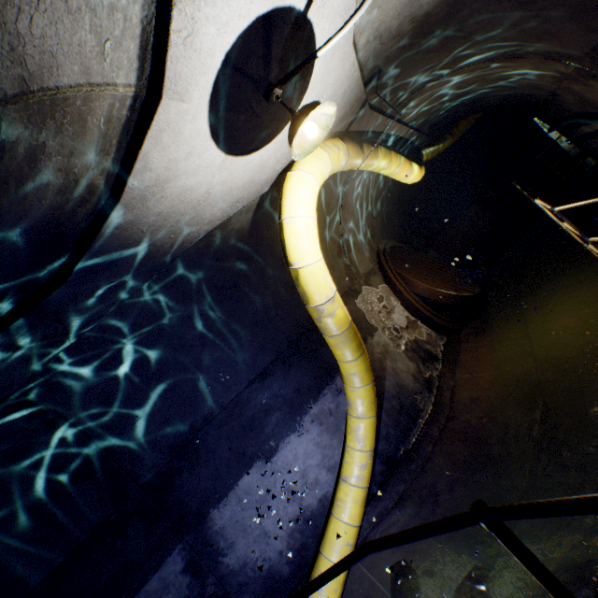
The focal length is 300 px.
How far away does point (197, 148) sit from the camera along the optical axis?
2.28m

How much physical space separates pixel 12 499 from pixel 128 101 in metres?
4.55

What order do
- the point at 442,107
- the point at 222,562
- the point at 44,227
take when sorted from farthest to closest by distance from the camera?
1. the point at 442,107
2. the point at 222,562
3. the point at 44,227

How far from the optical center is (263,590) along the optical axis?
4.21 m

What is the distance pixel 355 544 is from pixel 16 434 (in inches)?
170

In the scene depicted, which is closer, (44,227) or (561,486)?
(44,227)

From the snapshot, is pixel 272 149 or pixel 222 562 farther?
pixel 222 562

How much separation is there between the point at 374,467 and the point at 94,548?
3944mm

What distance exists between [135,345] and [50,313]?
55.1 inches

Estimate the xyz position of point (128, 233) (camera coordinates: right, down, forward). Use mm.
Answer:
(-1386, -535, 2430)

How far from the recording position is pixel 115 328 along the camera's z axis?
348 cm

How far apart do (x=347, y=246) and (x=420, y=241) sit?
568 centimetres

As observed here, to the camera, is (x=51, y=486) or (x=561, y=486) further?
(x=51, y=486)

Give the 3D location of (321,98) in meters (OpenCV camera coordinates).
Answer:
(0.23, -2.01, 2.99)

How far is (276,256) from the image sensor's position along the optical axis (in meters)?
4.59

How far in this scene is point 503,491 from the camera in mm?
3637

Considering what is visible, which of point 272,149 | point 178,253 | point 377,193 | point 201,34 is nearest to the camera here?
point 201,34

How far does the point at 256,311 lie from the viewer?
4598 millimetres

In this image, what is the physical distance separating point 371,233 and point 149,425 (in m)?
6.41

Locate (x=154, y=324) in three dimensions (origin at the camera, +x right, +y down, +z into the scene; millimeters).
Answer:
(-1847, 329, 3826)

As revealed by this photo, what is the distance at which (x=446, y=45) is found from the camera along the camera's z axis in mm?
3441

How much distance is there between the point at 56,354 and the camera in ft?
9.84

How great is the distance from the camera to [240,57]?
195cm
